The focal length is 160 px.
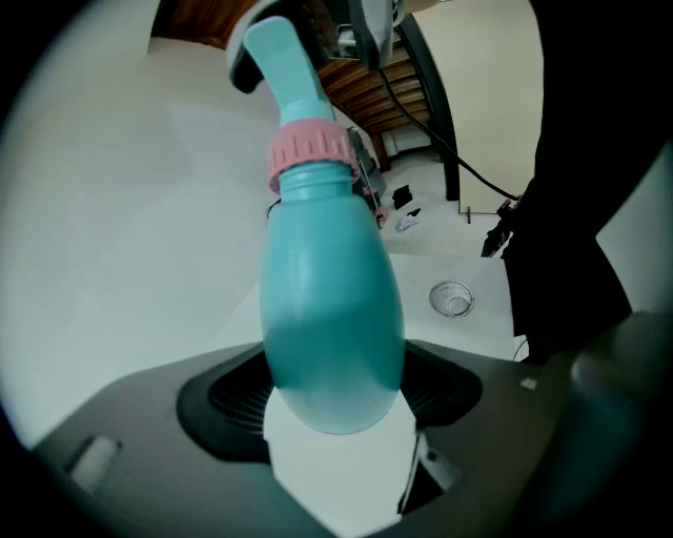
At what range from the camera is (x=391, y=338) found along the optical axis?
6.1cm

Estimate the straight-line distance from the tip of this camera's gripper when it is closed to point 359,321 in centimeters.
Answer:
6.1

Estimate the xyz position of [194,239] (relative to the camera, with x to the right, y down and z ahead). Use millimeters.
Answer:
(-859, -162, 762)

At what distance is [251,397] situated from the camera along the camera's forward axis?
0.061 m

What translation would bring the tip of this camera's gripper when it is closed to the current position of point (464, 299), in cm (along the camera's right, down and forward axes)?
(17.7, -0.4, 8.3)

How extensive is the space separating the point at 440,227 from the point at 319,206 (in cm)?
165.3

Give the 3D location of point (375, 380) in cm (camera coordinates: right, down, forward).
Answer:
(1.7, 5.1, 6.0)

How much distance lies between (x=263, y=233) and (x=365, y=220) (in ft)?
4.189

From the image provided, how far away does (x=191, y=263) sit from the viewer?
760 millimetres

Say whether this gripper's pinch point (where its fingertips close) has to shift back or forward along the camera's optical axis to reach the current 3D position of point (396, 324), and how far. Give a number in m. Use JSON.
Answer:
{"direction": "back", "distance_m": 0.048}

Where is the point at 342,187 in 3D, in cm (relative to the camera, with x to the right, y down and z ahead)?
(0.2, -3.2, 6.0)

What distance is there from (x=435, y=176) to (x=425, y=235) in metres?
1.439

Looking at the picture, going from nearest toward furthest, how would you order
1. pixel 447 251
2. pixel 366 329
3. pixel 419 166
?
1. pixel 366 329
2. pixel 447 251
3. pixel 419 166

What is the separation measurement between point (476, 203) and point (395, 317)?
5.841 feet

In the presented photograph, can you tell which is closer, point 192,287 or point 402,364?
point 402,364

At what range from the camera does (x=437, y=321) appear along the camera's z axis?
19.2cm

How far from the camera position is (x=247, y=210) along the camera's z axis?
104.5 cm

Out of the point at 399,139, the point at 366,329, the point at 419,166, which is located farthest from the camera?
the point at 399,139

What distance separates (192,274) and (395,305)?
1.137 m

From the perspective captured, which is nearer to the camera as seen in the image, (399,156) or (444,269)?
(444,269)

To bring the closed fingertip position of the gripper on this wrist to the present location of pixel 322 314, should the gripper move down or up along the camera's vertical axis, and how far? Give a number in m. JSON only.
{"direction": "up", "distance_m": 0.035}

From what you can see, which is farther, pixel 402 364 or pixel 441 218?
pixel 441 218

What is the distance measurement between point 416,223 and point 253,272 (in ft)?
5.186

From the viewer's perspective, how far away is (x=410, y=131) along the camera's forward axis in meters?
2.744

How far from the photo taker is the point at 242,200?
1000mm

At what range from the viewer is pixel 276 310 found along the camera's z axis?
0.194ft

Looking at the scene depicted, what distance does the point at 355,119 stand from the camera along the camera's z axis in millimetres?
2172
